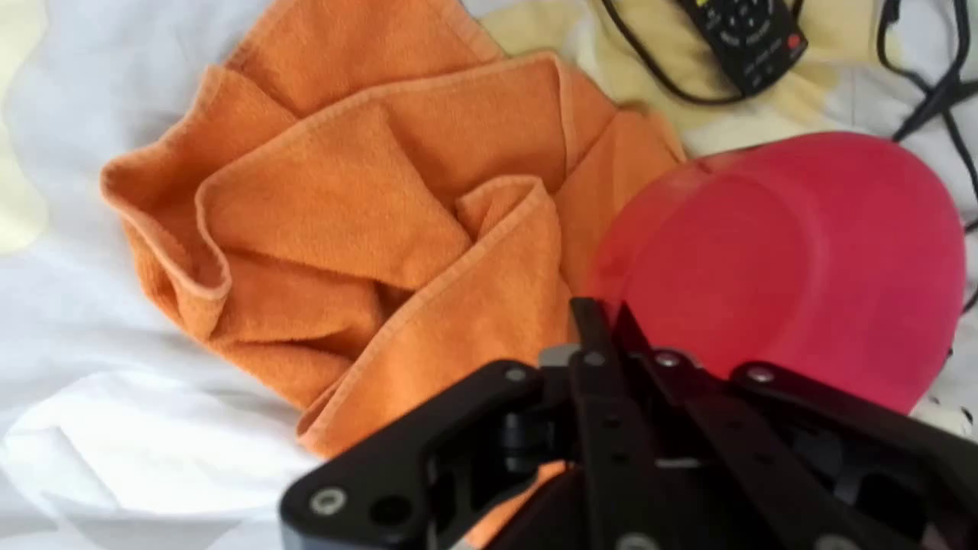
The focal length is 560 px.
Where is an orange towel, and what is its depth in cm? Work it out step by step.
Location: (385, 184)
Endpoints: (229, 359), (533, 55)
Apparent span = √((533 − 229)² + (359 − 55)²) = 430 px
Real span ≈ 23.8 cm
Distance from the camera = focal length × real span / apparent span = 560 × 23.8 / 430 = 31.0 cm
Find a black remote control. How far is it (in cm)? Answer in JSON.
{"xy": [749, 27], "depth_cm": 34.5}
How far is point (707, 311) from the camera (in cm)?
20.0
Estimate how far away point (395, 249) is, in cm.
30.7
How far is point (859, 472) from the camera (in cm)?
10.2
